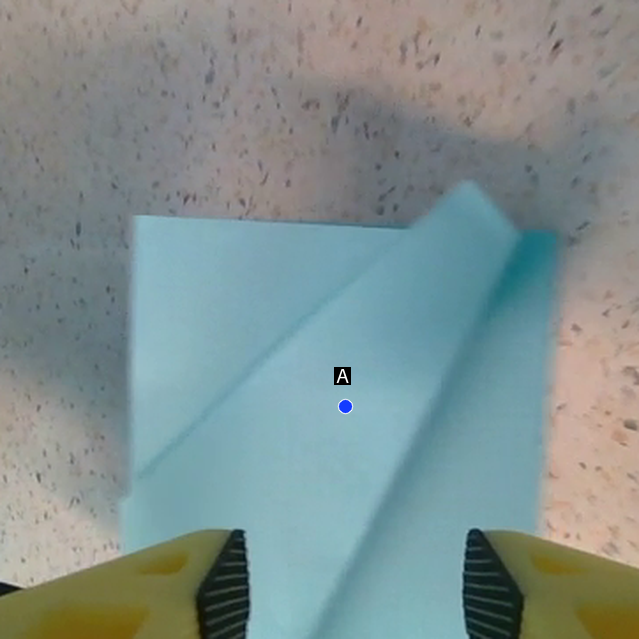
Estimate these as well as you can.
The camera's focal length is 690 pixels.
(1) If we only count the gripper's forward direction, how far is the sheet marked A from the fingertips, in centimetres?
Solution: About 8.9 centimeters along the axis.
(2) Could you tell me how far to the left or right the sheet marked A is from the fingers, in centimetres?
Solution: About 0.2 centimeters left, I think.
